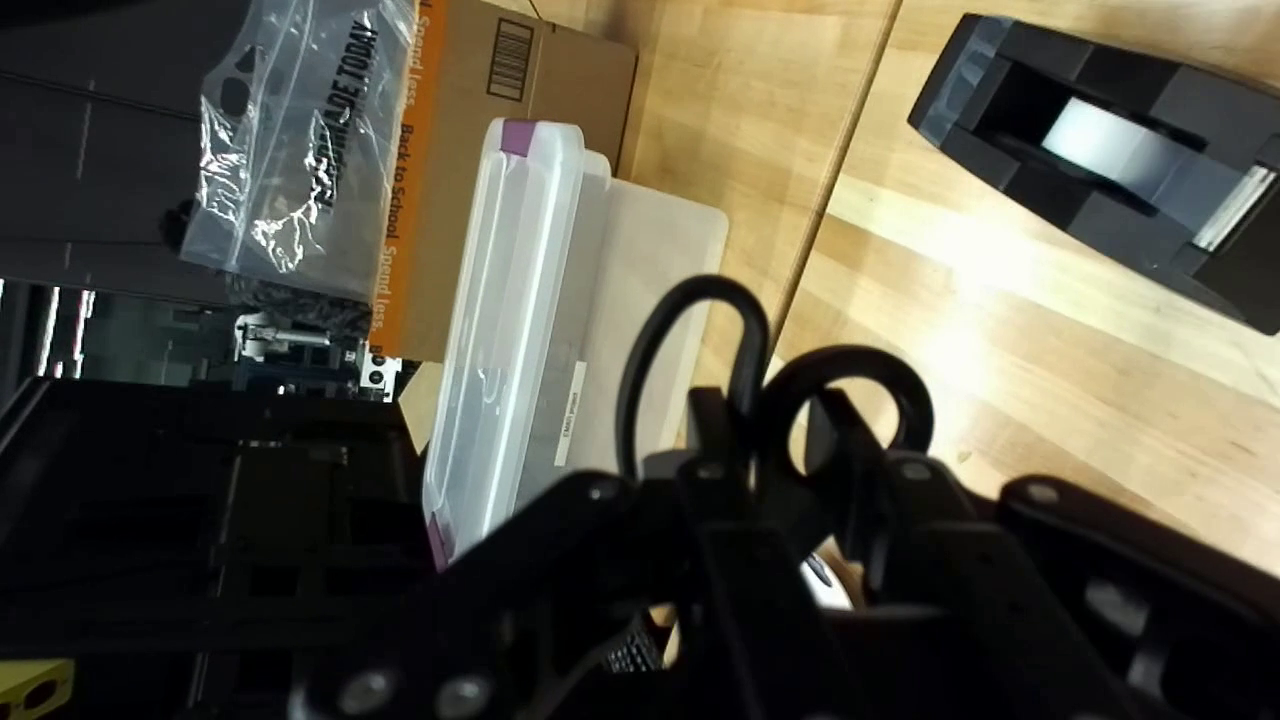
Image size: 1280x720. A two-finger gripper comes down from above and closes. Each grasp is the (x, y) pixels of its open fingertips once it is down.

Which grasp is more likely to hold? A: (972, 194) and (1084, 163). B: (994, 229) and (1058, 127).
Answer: B

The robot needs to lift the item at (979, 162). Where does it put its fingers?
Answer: [[988, 213], [1044, 134]]

